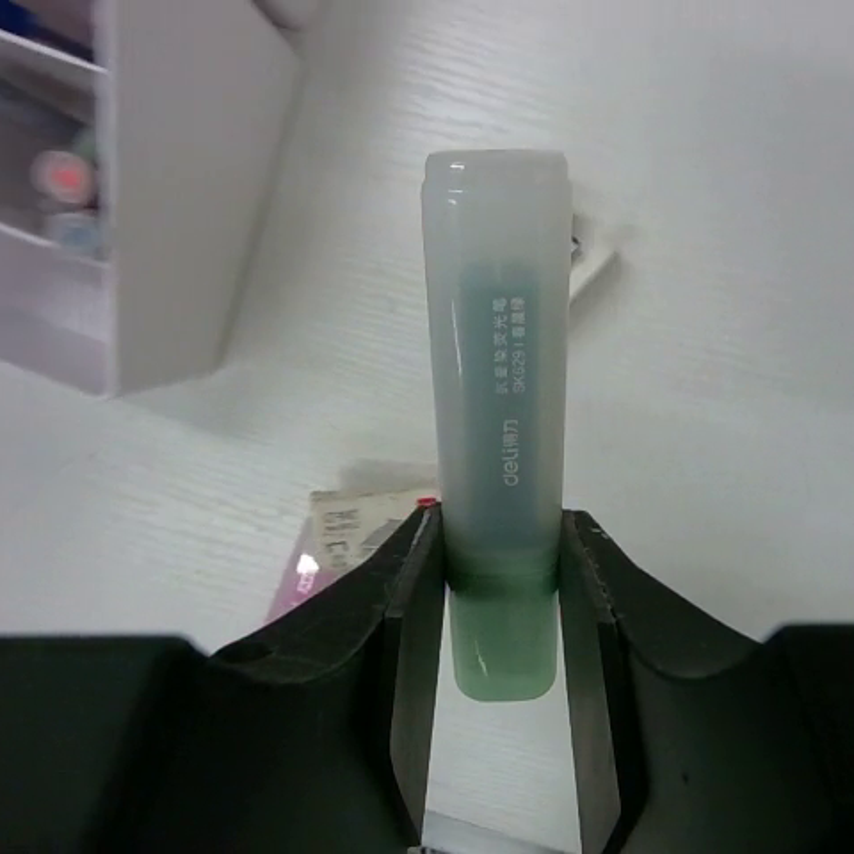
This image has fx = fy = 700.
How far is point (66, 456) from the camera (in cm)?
31.1
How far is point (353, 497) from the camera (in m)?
0.279
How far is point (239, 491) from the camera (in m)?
0.308
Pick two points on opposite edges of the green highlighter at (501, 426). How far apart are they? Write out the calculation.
Physical size ≈ 2.3 cm
Edges: (436, 426), (563, 426)
Size in the image = 563 - 436 = 127 px
